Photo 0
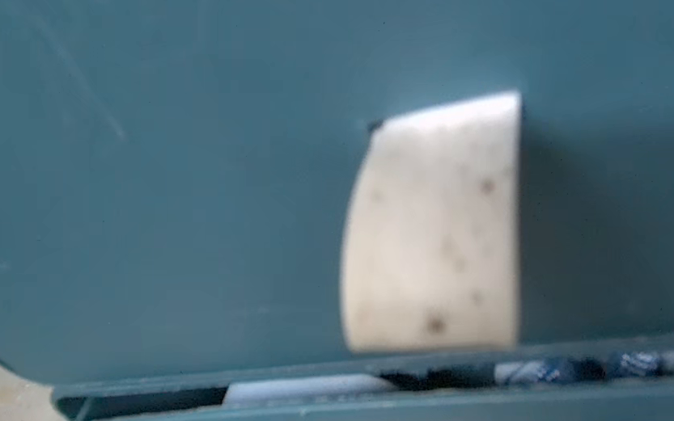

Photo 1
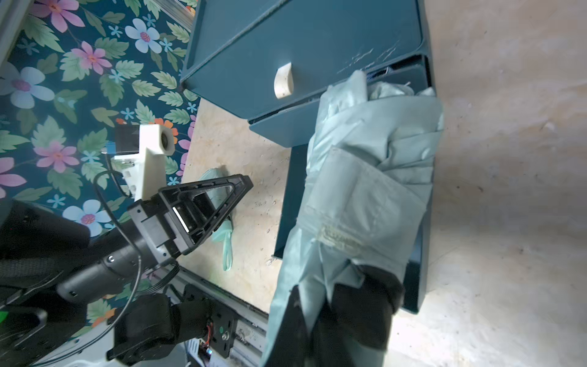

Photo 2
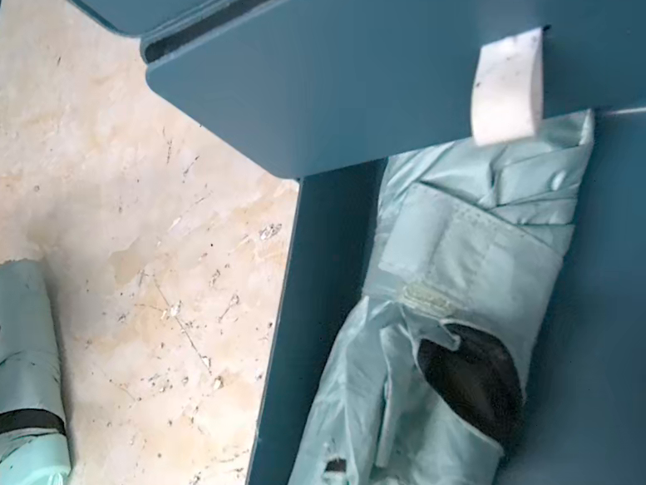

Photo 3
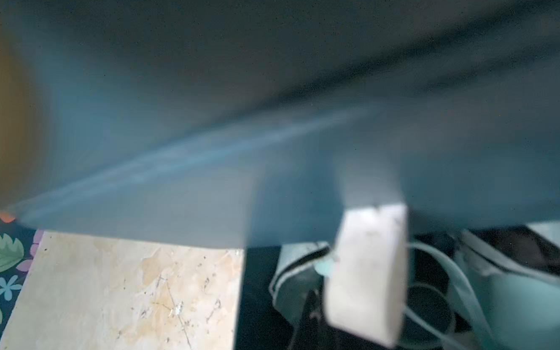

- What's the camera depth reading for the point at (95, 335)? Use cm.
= 33.6
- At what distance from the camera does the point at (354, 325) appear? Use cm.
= 6.4
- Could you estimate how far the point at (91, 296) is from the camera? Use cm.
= 36.9
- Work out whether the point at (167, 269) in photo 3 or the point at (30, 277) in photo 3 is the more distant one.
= point at (30, 277) in photo 3
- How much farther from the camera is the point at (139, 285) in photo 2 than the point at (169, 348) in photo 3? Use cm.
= 9.2
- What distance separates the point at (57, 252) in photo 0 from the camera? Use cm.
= 7.6
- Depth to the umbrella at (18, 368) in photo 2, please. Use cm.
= 34.0
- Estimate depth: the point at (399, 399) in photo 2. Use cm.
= 17.4
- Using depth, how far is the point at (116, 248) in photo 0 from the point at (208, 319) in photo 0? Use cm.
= 1.6
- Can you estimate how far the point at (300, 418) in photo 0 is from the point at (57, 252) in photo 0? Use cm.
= 4.1
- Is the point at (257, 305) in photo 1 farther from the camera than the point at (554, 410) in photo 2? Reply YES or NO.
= YES
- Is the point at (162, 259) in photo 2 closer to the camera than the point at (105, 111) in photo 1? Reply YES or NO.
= YES
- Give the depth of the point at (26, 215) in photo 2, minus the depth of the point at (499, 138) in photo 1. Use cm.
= 23.9
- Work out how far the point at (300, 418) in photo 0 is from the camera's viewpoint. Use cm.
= 8.1
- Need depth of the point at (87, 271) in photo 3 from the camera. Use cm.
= 39.4
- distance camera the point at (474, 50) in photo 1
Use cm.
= 25.1
